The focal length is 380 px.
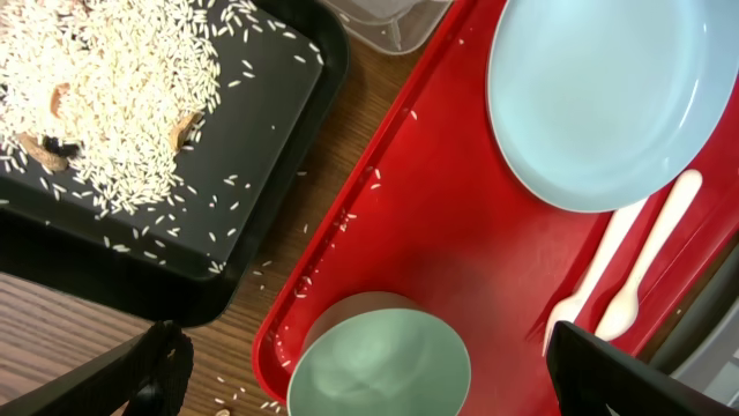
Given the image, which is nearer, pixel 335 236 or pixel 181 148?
pixel 181 148

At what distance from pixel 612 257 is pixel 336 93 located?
0.247 meters

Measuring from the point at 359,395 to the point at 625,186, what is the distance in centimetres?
25.1

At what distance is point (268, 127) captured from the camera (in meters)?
0.224

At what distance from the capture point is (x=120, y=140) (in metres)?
0.208

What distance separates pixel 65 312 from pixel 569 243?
1.158 feet

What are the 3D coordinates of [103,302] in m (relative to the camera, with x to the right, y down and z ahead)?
(-0.148, 0.052, 0.206)

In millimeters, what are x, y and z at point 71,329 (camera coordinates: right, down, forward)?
(-189, 76, 235)

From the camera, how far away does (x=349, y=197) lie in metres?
0.244

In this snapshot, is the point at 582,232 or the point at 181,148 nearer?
the point at 181,148

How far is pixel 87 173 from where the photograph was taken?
209mm

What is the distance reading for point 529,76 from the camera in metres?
0.246

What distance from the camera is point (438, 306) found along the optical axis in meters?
0.282

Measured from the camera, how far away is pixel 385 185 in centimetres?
24.8

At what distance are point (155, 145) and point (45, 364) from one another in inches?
6.39

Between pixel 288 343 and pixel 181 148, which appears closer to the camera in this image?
pixel 181 148

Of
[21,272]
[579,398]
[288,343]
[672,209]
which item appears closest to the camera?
[579,398]

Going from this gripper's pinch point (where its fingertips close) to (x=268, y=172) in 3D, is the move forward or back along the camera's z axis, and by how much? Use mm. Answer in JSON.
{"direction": "forward", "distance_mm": 136}

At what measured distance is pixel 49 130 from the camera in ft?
0.654

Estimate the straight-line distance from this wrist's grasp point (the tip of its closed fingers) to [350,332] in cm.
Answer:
18.2

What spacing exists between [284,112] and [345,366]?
0.605 feet

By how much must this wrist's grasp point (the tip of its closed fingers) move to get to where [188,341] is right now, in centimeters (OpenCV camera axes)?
(-4.6, 0.1, 0.1)

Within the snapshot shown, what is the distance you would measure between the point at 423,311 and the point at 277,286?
9.9 centimetres

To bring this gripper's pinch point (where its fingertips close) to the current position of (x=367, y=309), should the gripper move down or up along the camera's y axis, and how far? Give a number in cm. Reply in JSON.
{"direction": "down", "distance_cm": 2.8}

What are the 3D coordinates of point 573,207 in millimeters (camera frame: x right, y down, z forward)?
(143, -1, 262)

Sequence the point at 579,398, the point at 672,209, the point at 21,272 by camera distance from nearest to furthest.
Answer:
the point at 579,398, the point at 21,272, the point at 672,209

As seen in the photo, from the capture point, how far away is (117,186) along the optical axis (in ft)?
0.703
